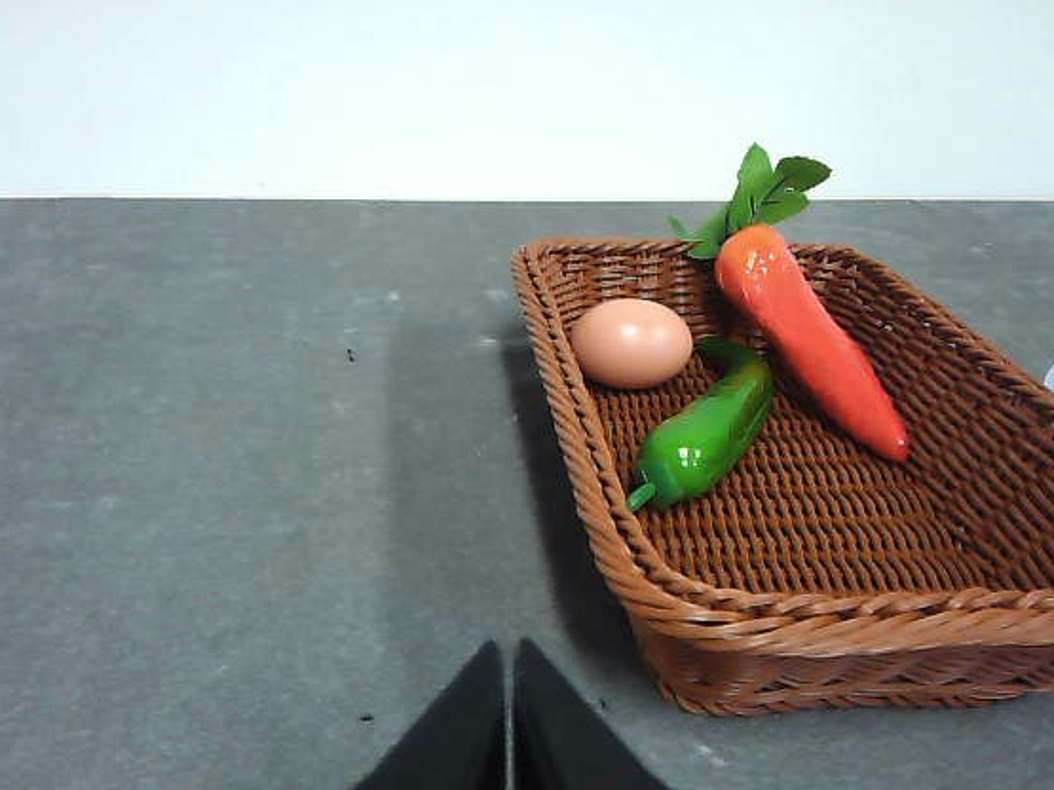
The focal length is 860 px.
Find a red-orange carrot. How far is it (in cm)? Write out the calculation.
Position in the image: (809, 342)
Endpoints: (734, 237), (886, 457)
Apparent span = sqrt((886 - 734)^2 + (457 - 237)^2) = 267 px
Physical span ≈ 13.2 cm
Distance from the camera = focal length * physical span / apparent span = 860 * 13.2 / 267 = 42.5 cm
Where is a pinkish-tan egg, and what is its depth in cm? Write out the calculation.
Position in the image: (629, 342)
Endpoints: (632, 299), (632, 388)
Apparent span = 388 - 299 = 89 px
Physical span ≈ 4.3 cm
Distance from the camera = focal length * physical span / apparent span = 860 * 4.3 / 89 = 41.6 cm
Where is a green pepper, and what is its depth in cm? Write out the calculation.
Position in the image: (705, 430)
Endpoints: (671, 417), (741, 456)
Apparent span = sqrt((741 - 671)^2 + (456 - 417)^2) = 80 px
Physical span ≈ 3.3 cm
Distance from the camera = focal length * physical span / apparent span = 860 * 3.3 / 80 = 35.5 cm
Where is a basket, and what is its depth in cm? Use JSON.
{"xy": [800, 608], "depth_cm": 21.6}
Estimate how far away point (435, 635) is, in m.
0.29
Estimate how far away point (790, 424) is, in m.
0.41
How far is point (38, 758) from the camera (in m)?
0.24
